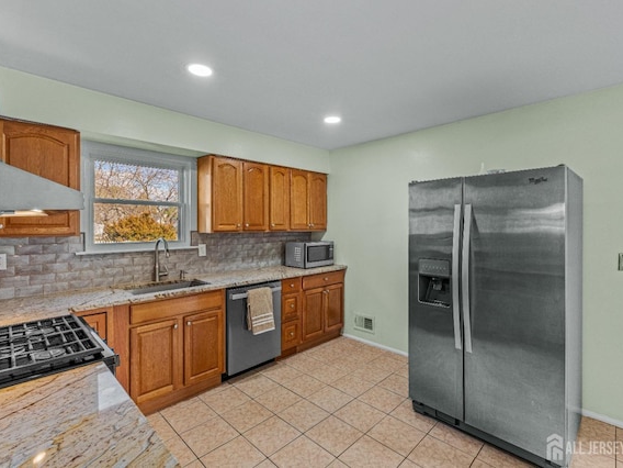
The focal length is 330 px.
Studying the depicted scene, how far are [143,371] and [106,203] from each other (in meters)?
1.44

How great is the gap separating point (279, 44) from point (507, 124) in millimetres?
2090

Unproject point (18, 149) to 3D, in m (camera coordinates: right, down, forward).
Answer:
(-1.89, -0.54, 2.15)

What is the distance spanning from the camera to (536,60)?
2.00 meters

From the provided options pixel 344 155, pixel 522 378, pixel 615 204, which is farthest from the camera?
pixel 344 155

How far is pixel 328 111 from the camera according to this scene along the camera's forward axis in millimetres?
2883

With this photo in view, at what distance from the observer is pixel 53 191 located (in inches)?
52.7

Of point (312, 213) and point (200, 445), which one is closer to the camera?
point (200, 445)

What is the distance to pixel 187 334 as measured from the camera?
2.70 m

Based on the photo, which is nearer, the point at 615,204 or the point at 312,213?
the point at 615,204

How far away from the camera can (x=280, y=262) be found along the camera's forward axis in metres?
4.20

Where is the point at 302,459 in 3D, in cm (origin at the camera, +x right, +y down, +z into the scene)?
(-6, 137, 204)

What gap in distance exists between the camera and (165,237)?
10.6 feet

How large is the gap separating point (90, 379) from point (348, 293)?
323 centimetres

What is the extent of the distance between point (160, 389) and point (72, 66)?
2.30 meters

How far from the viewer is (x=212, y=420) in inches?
95.9

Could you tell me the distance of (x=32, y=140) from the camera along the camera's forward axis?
2.21 m

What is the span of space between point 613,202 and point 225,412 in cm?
320

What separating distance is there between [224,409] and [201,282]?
110 cm

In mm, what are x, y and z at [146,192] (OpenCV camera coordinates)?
(-1541, -384, 3121)

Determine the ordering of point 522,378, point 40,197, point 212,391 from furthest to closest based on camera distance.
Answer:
point 212,391 → point 522,378 → point 40,197

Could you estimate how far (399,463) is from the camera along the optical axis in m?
2.01

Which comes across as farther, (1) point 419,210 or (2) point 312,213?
(2) point 312,213
